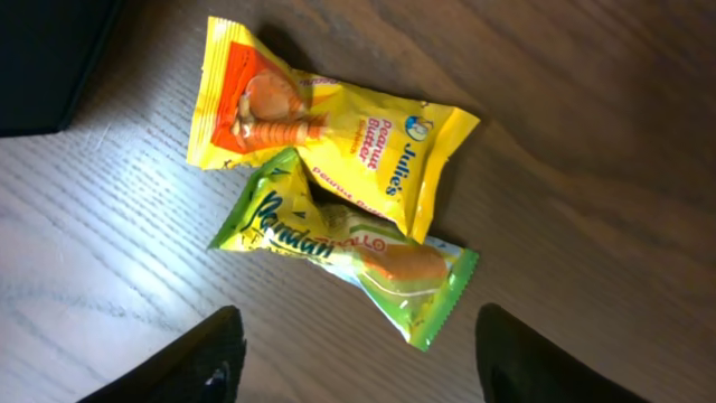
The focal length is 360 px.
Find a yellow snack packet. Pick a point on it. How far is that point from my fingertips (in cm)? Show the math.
Where the fingertips would meet: at (353, 333), depth ≈ 9.5 cm
Yellow snack packet: at (374, 139), depth ≈ 15.6 cm
Forward = object depth - fingertip depth = 15.6 - 9.5 = 6.1 cm
Right of the fingertips ≈ 0.9 cm
Down from the fingertips ≈ -6.1 cm
Total distance = sqrt(forward^2 + right^2 + down^2) = sqrt(6.1^2 + 0.9^2 + (-6.1)^2) = 8.7 cm
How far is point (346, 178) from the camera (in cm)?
16.1
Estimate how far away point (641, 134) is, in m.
0.177
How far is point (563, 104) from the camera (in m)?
0.175
